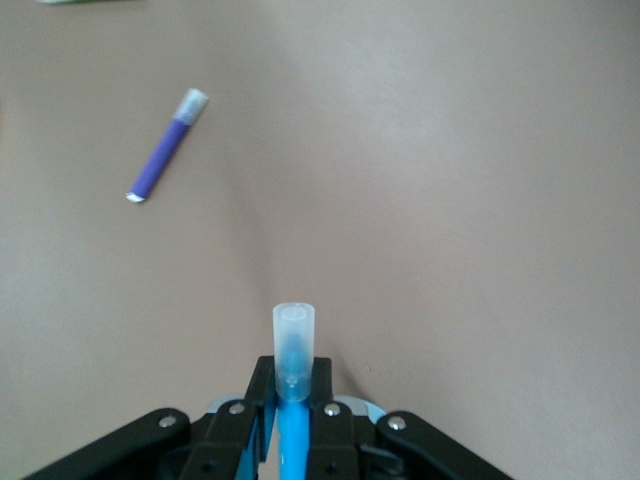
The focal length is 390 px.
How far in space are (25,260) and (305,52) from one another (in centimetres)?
39.4

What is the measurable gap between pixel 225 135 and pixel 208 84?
0.058 meters

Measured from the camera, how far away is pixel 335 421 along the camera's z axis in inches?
4.42

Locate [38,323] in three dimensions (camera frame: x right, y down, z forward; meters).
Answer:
(-0.325, 0.094, 0.439)

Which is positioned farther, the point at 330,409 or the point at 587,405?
the point at 587,405

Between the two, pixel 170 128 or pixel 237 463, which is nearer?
pixel 237 463

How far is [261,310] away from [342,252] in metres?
0.099

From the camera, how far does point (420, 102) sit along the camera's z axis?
0.350 metres

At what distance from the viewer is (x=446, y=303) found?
0.342 m

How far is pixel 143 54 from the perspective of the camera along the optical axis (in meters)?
0.414

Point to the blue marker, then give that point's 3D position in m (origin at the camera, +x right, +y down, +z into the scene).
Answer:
(292,380), at (-0.011, 0.053, 0.148)

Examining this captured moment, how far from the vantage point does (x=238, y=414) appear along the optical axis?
11.5cm

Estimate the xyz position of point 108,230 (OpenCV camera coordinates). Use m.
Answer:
(-0.234, -0.012, 0.420)

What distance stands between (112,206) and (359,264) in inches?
10.89

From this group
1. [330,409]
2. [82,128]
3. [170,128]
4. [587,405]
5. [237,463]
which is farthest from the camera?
[82,128]

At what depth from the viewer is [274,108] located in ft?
1.249

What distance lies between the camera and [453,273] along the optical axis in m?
0.341

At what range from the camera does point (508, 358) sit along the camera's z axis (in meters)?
0.330
